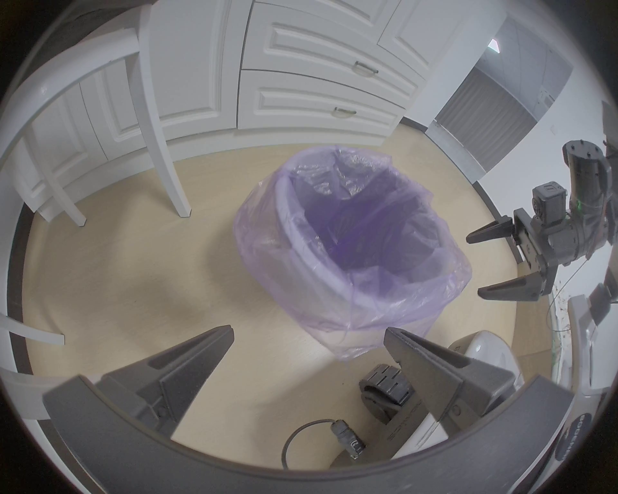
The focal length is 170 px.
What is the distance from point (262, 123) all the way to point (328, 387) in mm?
721

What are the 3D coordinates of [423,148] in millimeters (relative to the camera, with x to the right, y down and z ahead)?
(1079, -933, 1225)

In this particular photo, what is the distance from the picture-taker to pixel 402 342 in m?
0.073

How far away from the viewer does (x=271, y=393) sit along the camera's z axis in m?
0.241

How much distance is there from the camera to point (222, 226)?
36.5 cm

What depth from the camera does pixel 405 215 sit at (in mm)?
214

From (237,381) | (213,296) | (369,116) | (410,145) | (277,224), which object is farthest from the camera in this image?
(410,145)

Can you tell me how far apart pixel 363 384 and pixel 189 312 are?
36.7 cm

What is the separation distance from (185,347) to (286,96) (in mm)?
601

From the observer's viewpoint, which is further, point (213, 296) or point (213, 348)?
point (213, 296)

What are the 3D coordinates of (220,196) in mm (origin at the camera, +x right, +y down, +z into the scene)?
(-232, -134, 398)

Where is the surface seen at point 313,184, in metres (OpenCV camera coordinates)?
(0.006, -0.077, 0.198)

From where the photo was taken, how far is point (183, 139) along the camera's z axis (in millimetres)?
360

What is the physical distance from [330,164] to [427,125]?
2.564 meters

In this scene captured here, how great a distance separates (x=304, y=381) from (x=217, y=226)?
38.2 cm

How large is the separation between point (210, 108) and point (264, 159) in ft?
0.756

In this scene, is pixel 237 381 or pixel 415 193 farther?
pixel 237 381

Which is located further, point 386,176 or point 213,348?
point 386,176

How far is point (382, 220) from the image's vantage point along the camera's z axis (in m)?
0.237

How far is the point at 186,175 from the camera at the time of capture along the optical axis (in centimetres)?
39.6

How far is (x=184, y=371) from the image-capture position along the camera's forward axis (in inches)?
1.76

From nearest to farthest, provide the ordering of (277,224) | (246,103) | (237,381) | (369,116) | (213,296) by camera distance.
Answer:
(277,224) → (237,381) → (213,296) → (246,103) → (369,116)

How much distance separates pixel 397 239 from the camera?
0.713 feet
